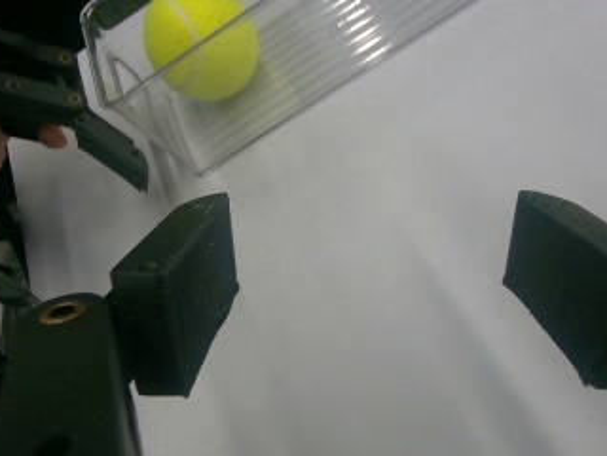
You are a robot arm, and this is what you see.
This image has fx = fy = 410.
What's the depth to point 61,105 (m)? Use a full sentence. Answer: Relative to the camera, point 61,105 sits at a depth of 0.196 meters.
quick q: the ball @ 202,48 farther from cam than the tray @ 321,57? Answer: no
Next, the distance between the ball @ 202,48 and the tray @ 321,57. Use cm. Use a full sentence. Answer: The distance from the ball @ 202,48 to the tray @ 321,57 is 9.2 centimeters.
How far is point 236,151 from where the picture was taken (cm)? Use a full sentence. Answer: Along the camera's viewing axis, point 236,151 is 26.5 centimeters out.
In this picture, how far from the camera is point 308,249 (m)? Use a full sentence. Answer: Point 308,249 has a depth from the camera of 0.217 meters.
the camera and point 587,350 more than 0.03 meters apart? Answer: yes
